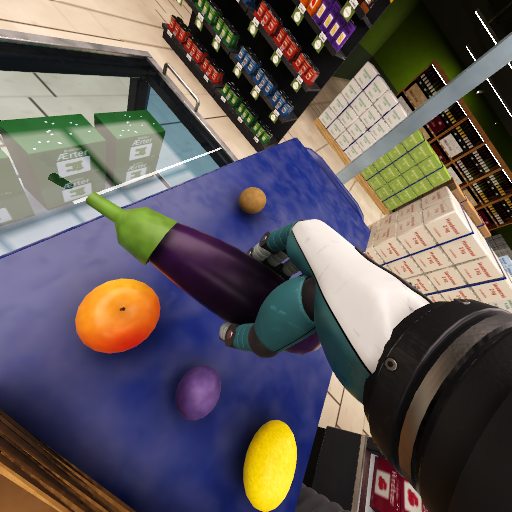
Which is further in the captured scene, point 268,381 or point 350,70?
point 350,70

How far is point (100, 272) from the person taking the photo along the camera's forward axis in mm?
240

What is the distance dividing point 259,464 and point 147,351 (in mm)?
173

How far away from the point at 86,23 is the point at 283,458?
330.0cm

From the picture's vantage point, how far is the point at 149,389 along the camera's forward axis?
22.4 centimetres

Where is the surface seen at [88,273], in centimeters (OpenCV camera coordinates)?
(-19.2, 2.0, 23.4)

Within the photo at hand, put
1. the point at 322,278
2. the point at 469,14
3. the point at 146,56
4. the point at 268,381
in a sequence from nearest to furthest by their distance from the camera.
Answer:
the point at 322,278 < the point at 268,381 < the point at 146,56 < the point at 469,14

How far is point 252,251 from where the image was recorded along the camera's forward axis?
0.637 ft

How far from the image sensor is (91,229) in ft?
0.828

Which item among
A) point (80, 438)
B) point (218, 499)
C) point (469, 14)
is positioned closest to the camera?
point (80, 438)

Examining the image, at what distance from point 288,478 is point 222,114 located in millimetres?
3114

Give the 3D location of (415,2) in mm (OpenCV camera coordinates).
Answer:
(6078, -9660, 7747)

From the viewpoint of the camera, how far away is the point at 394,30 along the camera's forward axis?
28.650 ft

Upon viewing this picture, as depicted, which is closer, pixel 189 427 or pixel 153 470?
pixel 153 470

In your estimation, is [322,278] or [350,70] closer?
[322,278]

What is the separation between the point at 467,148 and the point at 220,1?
26.965 ft

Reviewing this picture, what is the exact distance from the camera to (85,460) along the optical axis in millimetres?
180

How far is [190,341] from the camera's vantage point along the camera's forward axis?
10.47 inches

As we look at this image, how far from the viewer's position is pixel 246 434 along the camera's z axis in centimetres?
26.0

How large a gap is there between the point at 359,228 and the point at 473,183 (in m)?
9.835

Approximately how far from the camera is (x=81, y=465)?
0.178 metres

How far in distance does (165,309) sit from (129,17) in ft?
11.880

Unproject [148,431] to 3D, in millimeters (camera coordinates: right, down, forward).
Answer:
(-111, 181, 210)
